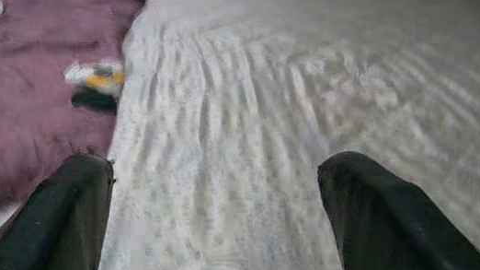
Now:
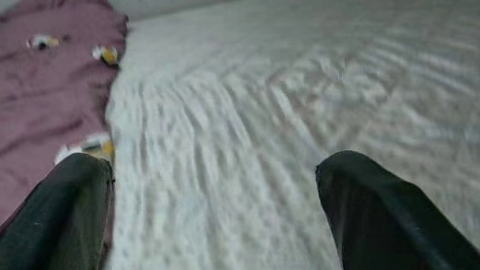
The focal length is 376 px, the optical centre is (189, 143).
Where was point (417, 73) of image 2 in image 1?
[433, 93]
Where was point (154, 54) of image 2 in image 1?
[183, 1]
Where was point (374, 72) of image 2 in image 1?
[393, 80]
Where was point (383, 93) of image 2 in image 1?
[395, 103]
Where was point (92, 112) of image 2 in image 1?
[110, 38]
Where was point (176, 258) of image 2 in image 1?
[162, 195]
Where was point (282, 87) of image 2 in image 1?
[301, 69]
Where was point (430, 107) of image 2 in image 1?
[435, 127]
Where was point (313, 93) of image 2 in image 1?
[328, 83]
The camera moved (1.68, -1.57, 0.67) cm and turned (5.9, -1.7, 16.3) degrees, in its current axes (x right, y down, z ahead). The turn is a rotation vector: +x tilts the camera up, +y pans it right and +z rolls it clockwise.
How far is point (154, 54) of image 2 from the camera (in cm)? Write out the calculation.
Match in image 1: (183, 1)
Lens distortion: small
With the camera's turn undone = (183, 1) rotated by (-5.9, 1.7, -16.3) degrees = (161, 49)
Disparity in x = 161 − 154 = 7 px, too small to triangulate
Estimated depth ≈ 92.2 cm
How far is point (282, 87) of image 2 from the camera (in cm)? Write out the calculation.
Match in image 1: (301, 69)
Lens distortion: small
With the camera's turn undone = (301, 69) rotated by (-5.9, 1.7, -16.3) degrees = (291, 78)
Disparity in x = 291 − 282 = 9 px, too small to triangulate
Estimated depth ≈ 60.9 cm
